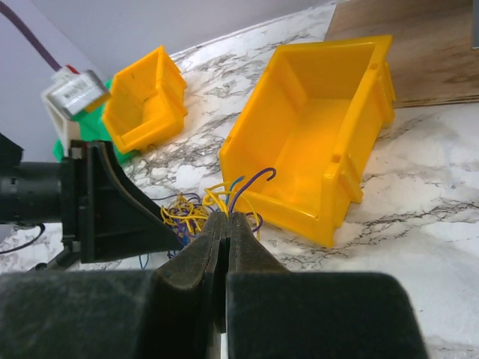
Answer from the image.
Q: Quick one: is the yellow bin at <310, 123> under 5 cm wide? (Y/N)
A: N
Q: Actual length of the yellow bin at <310, 123>, please.
A: 18.2 cm
Q: What's the distance to the yellow bin at <310, 123> from the camera position?
A: 34.6 cm
